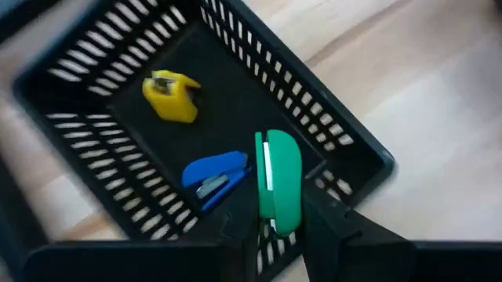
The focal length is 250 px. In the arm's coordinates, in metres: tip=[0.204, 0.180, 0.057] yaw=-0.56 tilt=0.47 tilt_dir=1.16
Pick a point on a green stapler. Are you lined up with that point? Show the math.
Green stapler: at (279, 184)
Going straight down, the gripper lands at: (276, 187)
Error right in the picture ≈ 0.001 m
Error up in the picture ≈ 0.002 m
Picture right, in the arm's axes = (cos(yaw), sin(yaw)) = (cos(-0.56), sin(-0.56)) = (0.847, -0.531)
Picture up, in the arm's axes = (-sin(yaw), cos(yaw)) = (0.531, 0.847)
Move = error right × picture right + error up × picture up = 0.001 × (0.847, -0.531) + 0.002 × (0.531, 0.847) = (0.002, 0.001) m
Goal = tip + move = (0.204, 0.180) + (0.002, 0.001) = (0.206, 0.181) m
Distance to move = √(0.002² + 0.001²) = 0.002 m
Lined up (within 0.02 m)? 0.002 < 0.02, so yes
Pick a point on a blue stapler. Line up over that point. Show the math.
Blue stapler: at (213, 176)
Going straight down, the gripper lands at: (276, 187)
Error right in the picture ≈ -0.038 m
Error up in the picture ≈ 0.004 m
Picture right, in the arm's axes = (cos(yaw), sin(yaw)) = (cos(-0.56), sin(-0.56)) = (0.847, -0.531)
Picture up, in the arm's axes = (-sin(yaw), cos(yaw)) = (0.531, 0.847)
Move = error right × picture right + error up × picture up = -0.038 × (0.847, -0.531) + 0.004 × (0.531, 0.847) = (-0.030, 0.024) m
Goal = tip + move = (0.204, 0.180) + (-0.030, 0.024) = (0.174, 0.204) m
Distance to move = √((-0.030)² + 0.024²) = 0.038 m
Lined up before moving (within 0.02 m)? 0.038 ≥ 0.02, so no
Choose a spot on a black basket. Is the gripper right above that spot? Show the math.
Black basket: at (93, 86)
Going straight down, the gripper lands at: (276, 187)
Error right in the picture ≈ -0.112 m
Error up in the picture ≈ 0.061 m
Picture right, in the arm's axes = (cos(yaw), sin(yaw)) = (cos(-0.56), sin(-0.56)) = (0.847, -0.531)
Picture up, in the arm's axes = (-sin(yaw), cos(yaw)) = (0.531, 0.847)
Move = error right × picture right + error up × picture up = -0.112 × (0.847, -0.531) + 0.061 × (0.531, 0.847) = (-0.062, 0.111) m
Goal = tip + move = (0.204, 0.180) + (-0.062, 0.111) = (0.142, 0.291) m
Distance to move = √((-0.062)² + 0.111²) = 0.127 m
Lined up (within 0.02 m)? 0.127 ≥ 0.02, so no
